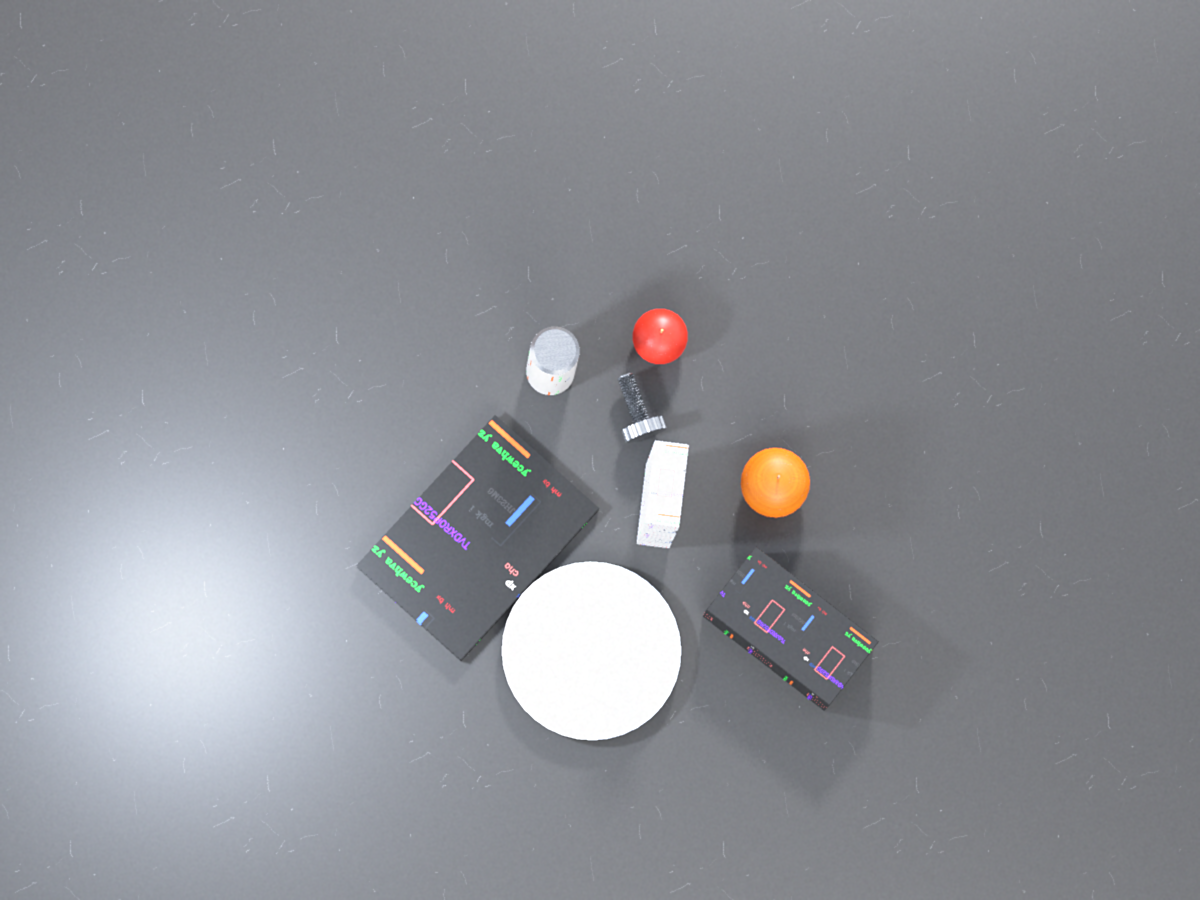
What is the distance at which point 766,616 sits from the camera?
4937 millimetres

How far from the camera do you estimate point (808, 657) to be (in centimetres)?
493.2

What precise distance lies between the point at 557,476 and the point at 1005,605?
1.681ft

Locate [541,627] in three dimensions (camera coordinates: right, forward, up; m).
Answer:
(-0.064, 4.980, -0.194)

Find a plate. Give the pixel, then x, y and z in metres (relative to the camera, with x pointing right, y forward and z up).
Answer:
(591, 650), at (-0.009, 4.981, -0.219)

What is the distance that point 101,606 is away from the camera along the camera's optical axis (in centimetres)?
496.6

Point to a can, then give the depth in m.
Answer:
[552, 360], 4.898 m

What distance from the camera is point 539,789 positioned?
4.96 metres

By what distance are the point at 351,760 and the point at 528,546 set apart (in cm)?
30.2

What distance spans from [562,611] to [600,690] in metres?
0.10

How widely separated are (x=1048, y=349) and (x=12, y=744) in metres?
1.22

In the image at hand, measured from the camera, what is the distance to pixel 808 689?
4930mm

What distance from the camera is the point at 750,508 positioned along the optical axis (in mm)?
5018

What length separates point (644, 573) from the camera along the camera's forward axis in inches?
196.89

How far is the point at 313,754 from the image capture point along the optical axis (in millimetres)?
4952

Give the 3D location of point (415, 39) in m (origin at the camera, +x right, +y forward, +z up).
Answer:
(-0.206, 5.084, 0.457)
